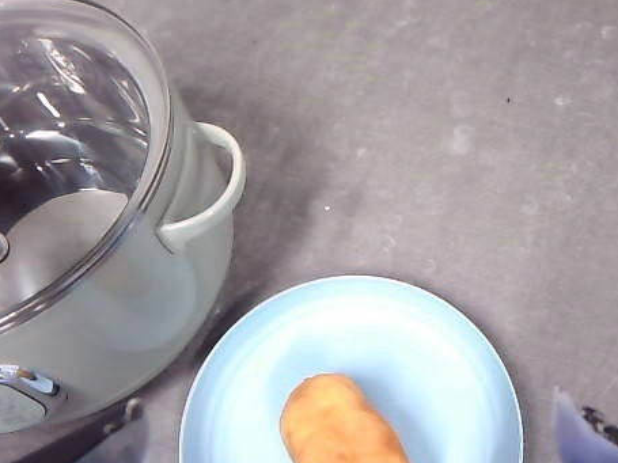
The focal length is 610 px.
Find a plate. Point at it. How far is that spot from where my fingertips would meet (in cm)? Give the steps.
Where the fingertips would meet: pixel (355, 417), depth ≈ 13.4 cm
Plate: pixel (454, 369), depth ≈ 38.3 cm
Forward = object depth − fingertip depth = 38.3 − 13.4 = 24.9 cm
Right of the fingertips ≈ 6.2 cm
Down from the fingertips ≈ 1.8 cm
Straight-line distance = √(forward² + right² + down²) = √(24.9² + 6.2² + 1.8²) = 25.7 cm
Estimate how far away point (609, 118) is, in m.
0.46
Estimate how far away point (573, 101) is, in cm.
47.2
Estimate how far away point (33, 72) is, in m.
0.39
